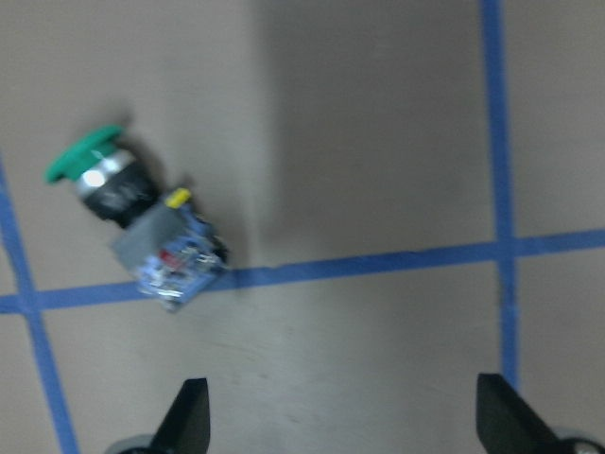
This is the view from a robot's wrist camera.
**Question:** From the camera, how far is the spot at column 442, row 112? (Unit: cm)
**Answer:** approximately 21.7 centimeters

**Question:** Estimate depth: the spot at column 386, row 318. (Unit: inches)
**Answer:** approximately 9.2 inches

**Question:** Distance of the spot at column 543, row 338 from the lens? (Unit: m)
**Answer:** approximately 0.236 meters

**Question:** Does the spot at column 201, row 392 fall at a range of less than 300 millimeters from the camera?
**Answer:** yes

